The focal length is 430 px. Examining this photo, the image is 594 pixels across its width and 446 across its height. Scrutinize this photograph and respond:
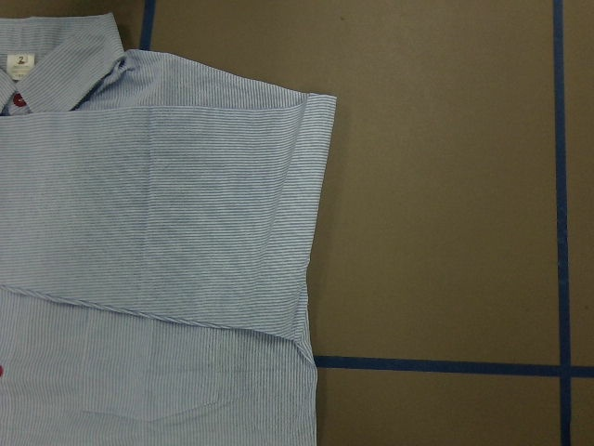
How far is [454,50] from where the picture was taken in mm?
417

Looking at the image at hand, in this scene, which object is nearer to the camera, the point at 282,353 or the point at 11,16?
the point at 282,353

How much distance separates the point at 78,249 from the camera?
0.37 metres

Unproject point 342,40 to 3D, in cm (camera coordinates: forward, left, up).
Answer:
(41.3, -4.3, 17.4)

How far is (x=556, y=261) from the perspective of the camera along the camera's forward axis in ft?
1.29

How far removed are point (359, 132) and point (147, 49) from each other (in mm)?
215

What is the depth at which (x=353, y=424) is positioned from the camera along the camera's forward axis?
367mm

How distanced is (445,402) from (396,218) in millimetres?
166

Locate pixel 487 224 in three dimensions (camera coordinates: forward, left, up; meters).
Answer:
(0.395, -0.175, -0.003)

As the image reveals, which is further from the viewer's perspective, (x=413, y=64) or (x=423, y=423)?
(x=413, y=64)

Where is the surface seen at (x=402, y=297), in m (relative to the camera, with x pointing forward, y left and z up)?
(0.383, -0.093, -0.068)

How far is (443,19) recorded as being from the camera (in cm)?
42.0

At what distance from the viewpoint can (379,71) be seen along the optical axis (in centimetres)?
41.1

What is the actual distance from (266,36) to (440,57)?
0.17 meters

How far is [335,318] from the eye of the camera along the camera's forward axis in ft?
1.24

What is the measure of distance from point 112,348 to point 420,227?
28.9cm

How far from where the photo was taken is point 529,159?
1.330 feet

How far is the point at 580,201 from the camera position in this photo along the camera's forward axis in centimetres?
40.2

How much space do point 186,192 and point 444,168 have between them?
23.8cm

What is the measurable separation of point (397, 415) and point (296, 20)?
14.71 inches

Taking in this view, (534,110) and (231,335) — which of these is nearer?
(231,335)
